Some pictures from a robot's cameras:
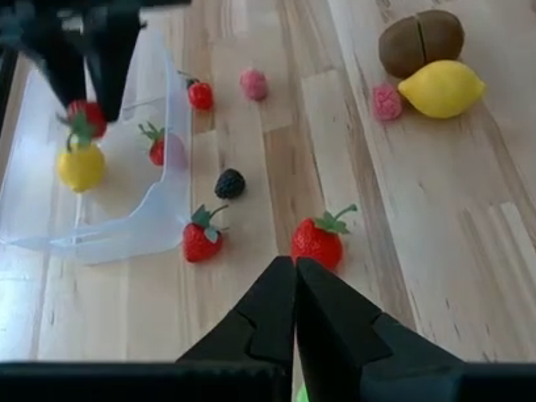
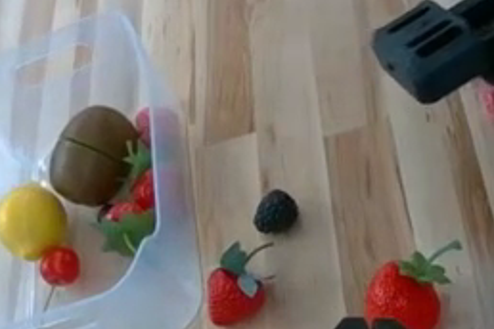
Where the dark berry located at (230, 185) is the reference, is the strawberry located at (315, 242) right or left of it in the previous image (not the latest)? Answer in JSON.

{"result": "right"}

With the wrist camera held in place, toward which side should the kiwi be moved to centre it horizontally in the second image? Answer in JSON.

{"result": "right"}

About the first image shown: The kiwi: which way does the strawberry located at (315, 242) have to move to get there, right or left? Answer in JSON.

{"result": "right"}

